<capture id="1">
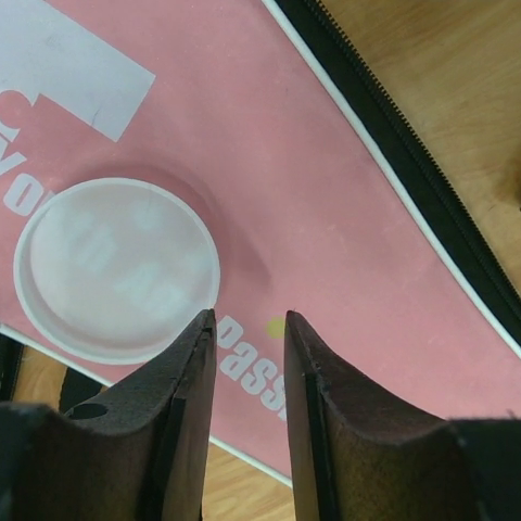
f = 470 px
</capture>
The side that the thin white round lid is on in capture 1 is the left.
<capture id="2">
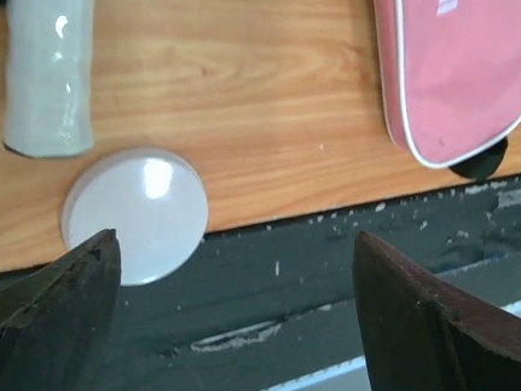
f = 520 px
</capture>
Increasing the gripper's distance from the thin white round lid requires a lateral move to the right.
